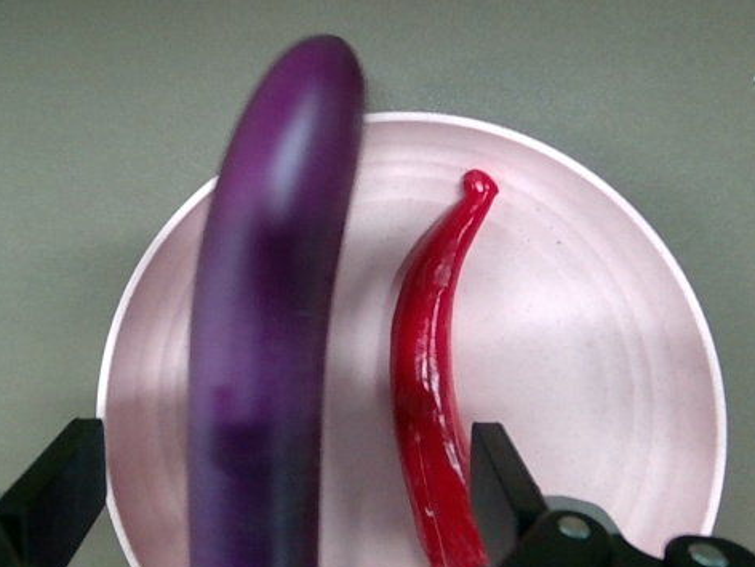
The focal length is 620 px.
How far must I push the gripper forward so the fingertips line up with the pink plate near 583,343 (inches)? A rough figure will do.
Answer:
~2 inches
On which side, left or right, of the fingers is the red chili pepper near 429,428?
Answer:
Right
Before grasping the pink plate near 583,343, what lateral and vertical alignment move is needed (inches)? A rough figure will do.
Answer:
Right: 4 inches and up: 0 inches
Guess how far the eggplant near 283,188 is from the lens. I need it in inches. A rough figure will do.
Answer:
~7 inches
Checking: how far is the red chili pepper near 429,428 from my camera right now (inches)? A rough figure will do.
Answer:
~8 inches
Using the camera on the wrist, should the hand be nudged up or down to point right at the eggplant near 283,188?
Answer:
Up
